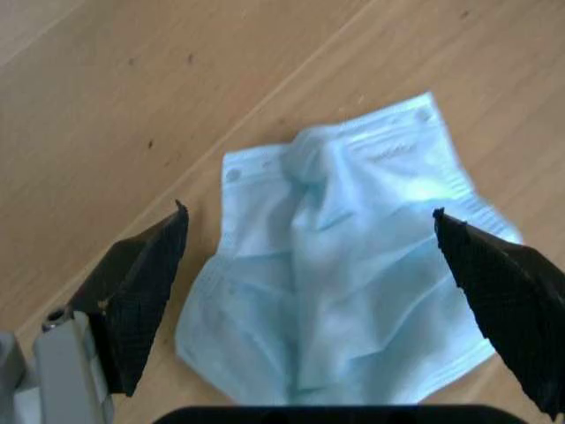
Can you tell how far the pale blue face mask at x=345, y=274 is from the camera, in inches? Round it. 5
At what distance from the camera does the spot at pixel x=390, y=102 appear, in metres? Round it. 0.15
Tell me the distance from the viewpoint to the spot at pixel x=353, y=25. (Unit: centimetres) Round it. 17
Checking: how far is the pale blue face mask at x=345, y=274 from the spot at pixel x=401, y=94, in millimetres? 83
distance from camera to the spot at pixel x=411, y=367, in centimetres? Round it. 12
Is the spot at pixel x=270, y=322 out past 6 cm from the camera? Yes.
